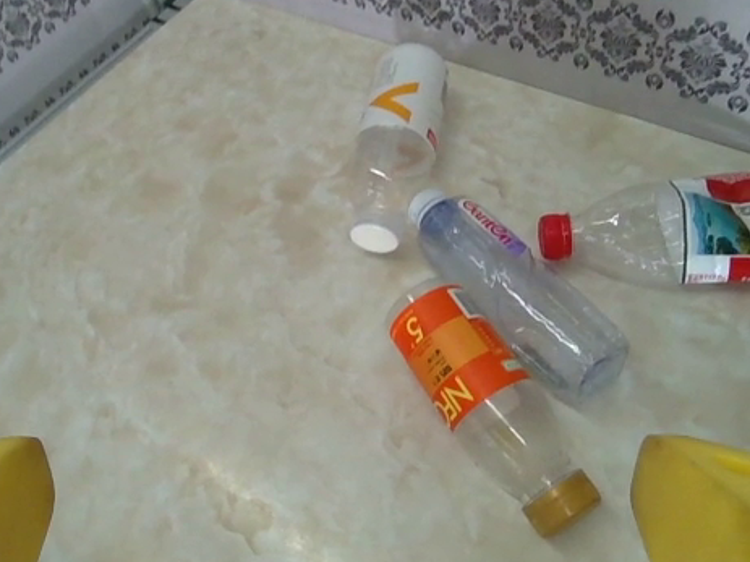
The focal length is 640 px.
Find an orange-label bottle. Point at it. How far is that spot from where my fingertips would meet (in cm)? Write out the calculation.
Where the fingertips would meet: at (343, 469), depth ~ 9.3 cm
Orange-label bottle: at (455, 352), depth ~ 37.7 cm
Forward = object depth - fingertip depth = 37.7 - 9.3 = 28.4 cm
Right of the fingertips ~ 6.9 cm
Down from the fingertips ~ 3.8 cm
Straight-line distance = sqrt(forward**2 + right**2 + down**2) = sqrt(28.4**2 + 6.9**2 + 3.8**2) = 29.5 cm
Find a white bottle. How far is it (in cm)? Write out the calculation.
Location: (397, 141)
Edge pixels: (357, 143), (434, 154)
Size in the image = sqrt((434 - 357)**2 + (154 - 143)**2) = 78 px
Physical size ~ 6.2 cm
Distance from the camera = focal length * physical size / size in the image = 640 * 6.2 / 78 = 50.9 cm
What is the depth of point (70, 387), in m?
0.510
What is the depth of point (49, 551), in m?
0.432
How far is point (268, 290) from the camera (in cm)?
51.6
